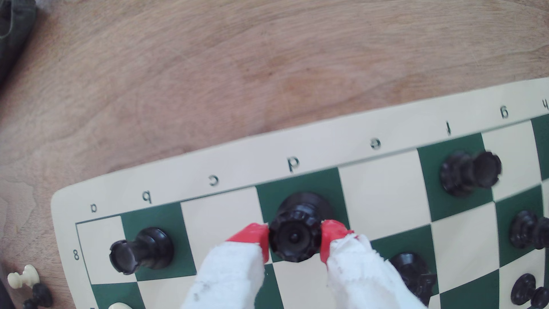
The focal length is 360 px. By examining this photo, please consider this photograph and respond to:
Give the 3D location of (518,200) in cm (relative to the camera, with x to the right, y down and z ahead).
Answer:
(11.9, 2.0, 14.4)

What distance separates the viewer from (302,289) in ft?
0.50

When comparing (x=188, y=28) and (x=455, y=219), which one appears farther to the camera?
(x=188, y=28)

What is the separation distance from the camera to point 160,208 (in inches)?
6.37

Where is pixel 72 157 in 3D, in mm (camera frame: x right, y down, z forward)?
(-128, -2, 171)

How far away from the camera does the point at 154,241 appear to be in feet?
0.48

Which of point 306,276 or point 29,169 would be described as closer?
point 306,276

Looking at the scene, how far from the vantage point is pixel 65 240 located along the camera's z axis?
0.17 metres

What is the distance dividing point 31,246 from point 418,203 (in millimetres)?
242

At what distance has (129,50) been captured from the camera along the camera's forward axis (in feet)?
0.57

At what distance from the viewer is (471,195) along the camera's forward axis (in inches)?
5.81

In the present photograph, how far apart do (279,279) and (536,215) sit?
141 mm

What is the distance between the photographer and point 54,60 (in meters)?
0.18

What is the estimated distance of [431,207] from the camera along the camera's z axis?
0.490ft

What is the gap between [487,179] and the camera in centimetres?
11.6

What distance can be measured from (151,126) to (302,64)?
0.267 ft

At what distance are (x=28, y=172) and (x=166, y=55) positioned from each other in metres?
0.13

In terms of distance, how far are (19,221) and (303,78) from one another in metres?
0.22

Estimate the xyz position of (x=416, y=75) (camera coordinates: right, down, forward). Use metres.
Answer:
(0.062, -0.041, 0.156)

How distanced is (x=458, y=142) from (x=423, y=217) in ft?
0.13

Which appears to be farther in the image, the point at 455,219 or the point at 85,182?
the point at 85,182
